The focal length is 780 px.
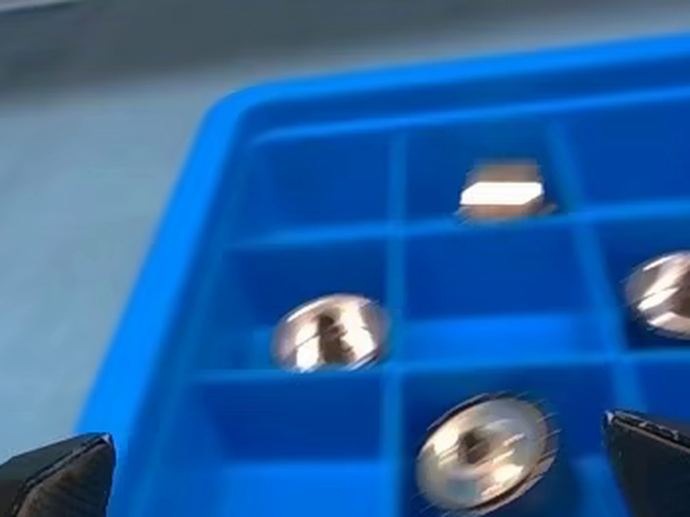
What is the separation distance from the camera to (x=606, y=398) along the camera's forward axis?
0.575ft

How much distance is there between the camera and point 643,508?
3.79 inches

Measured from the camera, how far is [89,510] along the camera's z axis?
0.290 ft

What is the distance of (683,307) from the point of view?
192 mm

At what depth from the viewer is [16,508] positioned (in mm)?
70

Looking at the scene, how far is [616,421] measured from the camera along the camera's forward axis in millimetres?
105

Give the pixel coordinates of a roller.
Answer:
(490,459)

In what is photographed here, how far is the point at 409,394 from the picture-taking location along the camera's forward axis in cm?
18.1

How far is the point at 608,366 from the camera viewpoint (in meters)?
0.173
